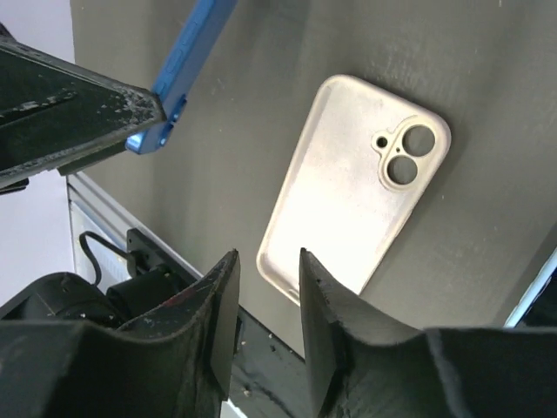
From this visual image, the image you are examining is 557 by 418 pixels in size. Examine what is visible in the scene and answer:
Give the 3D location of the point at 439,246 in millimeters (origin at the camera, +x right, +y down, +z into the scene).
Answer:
(87, 18, 183)

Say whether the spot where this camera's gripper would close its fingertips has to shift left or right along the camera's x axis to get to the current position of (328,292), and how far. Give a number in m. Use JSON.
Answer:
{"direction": "right", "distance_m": 0.018}

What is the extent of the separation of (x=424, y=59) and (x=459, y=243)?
0.095 metres

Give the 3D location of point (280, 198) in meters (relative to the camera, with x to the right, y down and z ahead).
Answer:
(0.002, -0.009, 0.244)

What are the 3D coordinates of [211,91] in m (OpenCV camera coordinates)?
(-0.054, -0.097, 0.275)

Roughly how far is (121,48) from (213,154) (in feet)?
0.567

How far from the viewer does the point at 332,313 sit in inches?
3.23

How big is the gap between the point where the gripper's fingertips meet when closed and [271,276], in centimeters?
13.0

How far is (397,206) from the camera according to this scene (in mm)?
193

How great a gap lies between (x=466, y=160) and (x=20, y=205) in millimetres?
591

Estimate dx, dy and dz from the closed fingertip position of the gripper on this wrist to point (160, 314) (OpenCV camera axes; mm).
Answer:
(-24, 4, -68)

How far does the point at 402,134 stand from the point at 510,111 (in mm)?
49

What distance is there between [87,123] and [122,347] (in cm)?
13.6

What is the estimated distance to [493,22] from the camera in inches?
5.75

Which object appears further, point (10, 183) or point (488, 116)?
point (488, 116)

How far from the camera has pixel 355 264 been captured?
0.723ft

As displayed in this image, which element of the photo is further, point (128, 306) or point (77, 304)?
point (128, 306)

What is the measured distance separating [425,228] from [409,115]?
6.1 centimetres

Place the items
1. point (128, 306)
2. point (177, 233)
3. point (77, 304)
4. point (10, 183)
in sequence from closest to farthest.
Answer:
point (10, 183)
point (77, 304)
point (128, 306)
point (177, 233)

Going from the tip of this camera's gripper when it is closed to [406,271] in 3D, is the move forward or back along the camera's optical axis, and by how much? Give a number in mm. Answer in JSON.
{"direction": "forward", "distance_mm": 50}

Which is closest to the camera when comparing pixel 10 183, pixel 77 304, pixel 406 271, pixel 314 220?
pixel 10 183

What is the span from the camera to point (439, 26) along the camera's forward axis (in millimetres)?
160

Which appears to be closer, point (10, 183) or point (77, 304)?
point (10, 183)

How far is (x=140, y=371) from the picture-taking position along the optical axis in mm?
42

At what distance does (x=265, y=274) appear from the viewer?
0.904 ft

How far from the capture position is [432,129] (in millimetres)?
170

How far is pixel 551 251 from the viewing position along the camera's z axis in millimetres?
150
